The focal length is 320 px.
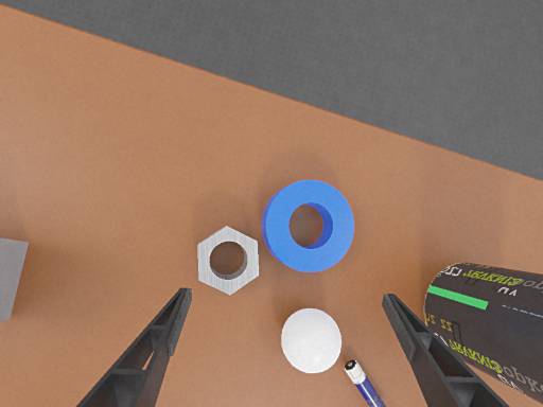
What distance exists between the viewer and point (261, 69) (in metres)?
1.216

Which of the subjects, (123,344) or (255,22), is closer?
(123,344)

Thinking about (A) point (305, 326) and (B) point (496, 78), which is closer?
(A) point (305, 326)

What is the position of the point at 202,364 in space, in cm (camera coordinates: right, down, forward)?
(-4.8, 11.0, 21.9)

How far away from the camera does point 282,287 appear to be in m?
0.233

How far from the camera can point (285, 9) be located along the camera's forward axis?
1.249 meters

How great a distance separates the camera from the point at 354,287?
24.4 centimetres

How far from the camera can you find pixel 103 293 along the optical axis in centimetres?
21.0

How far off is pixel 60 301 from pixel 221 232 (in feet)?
0.365

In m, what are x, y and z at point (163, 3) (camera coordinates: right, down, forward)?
(-0.389, -0.723, 1.159)

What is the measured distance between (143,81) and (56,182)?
0.292 ft

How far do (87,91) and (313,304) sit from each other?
21.7cm

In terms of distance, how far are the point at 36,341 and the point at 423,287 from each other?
0.902ft

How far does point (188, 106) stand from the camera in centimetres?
22.8

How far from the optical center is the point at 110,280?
0.693ft

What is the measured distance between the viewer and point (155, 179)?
0.220 m

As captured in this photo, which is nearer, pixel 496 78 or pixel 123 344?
pixel 123 344
